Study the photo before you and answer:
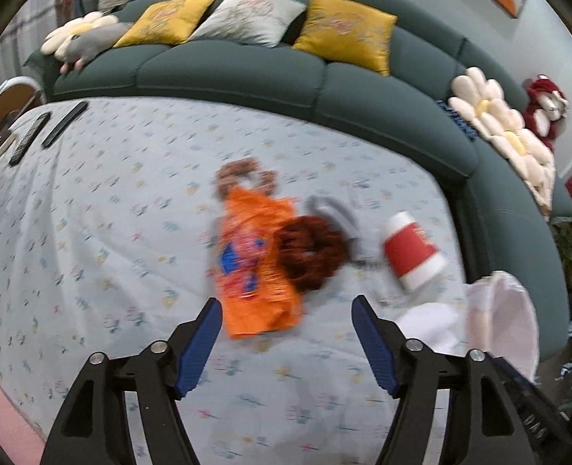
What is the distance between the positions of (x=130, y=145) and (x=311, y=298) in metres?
0.344

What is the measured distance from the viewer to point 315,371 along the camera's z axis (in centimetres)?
18.8

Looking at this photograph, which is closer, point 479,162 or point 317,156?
point 317,156

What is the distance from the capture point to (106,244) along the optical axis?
0.208 meters

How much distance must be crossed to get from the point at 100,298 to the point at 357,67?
111.3 centimetres

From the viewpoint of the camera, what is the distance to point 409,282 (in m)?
0.231

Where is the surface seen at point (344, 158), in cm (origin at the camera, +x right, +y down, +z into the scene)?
(9.5, -12.0, 35.8)

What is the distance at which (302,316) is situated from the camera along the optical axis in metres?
0.216

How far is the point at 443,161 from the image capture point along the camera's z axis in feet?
2.337

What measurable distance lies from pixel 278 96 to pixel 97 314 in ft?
2.445

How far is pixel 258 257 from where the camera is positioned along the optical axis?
21.9 centimetres

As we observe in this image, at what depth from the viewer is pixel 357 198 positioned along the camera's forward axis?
31.4 cm

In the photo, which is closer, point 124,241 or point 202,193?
point 124,241

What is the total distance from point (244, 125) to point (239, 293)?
0.931ft

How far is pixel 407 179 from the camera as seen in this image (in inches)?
14.56

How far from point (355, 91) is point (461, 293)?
70.3 centimetres

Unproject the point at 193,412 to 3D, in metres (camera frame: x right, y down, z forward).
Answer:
(-0.080, 0.155, 0.146)

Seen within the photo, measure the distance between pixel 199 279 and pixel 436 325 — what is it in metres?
0.279

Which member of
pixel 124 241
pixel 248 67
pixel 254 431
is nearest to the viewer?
pixel 254 431

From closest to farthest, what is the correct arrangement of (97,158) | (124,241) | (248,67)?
(124,241), (97,158), (248,67)

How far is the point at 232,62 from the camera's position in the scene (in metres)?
0.646

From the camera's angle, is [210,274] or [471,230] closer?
[210,274]

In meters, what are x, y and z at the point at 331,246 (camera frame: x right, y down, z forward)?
(0.046, 0.014, 0.234)
